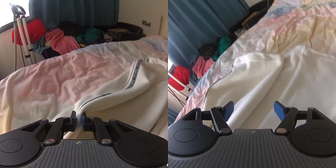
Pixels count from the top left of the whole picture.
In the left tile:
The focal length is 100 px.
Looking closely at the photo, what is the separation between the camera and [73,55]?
0.401 meters

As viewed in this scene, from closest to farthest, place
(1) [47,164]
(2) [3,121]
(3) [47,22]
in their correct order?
(1) [47,164]
(2) [3,121]
(3) [47,22]

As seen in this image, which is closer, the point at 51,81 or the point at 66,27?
the point at 51,81

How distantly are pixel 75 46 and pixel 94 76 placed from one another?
2.477 ft

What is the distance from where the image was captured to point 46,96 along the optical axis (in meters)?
0.245

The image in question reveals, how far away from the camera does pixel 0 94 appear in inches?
8.27

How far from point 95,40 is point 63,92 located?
3.093ft

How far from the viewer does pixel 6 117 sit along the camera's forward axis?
170 millimetres

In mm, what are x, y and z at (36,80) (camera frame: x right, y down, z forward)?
(-148, -12, 275)

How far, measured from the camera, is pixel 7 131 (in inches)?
5.86

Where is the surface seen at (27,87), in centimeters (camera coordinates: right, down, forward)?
(-16.6, 0.8, 25.0)

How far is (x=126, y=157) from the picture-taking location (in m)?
0.040

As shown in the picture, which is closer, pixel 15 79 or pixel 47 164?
pixel 47 164

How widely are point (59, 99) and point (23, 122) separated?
4.49 inches

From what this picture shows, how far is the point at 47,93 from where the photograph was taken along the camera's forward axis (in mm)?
253

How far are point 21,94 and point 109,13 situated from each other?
6.486 ft

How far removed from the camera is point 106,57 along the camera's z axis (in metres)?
0.416
